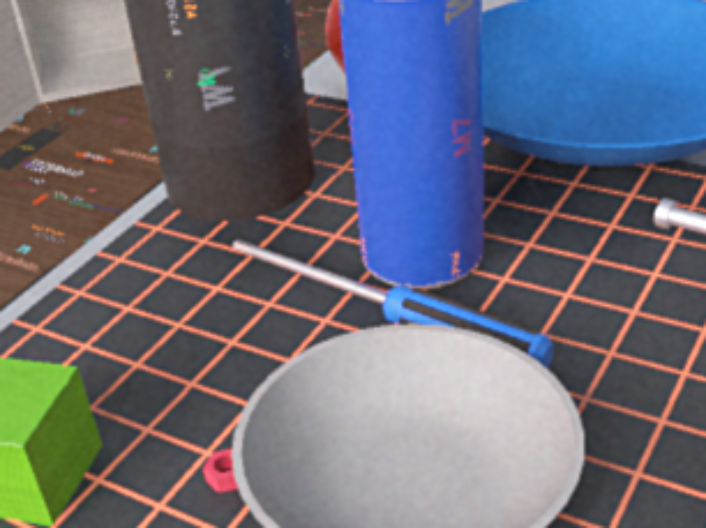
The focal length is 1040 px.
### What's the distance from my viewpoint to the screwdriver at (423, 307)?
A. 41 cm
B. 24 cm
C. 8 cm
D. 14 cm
A

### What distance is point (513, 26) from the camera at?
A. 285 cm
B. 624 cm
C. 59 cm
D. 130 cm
C

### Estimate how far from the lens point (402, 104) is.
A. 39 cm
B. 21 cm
A

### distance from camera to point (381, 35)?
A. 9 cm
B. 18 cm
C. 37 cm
C

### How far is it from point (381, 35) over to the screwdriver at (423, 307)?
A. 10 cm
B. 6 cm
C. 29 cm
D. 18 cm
A

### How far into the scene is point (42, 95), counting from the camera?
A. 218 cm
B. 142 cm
A

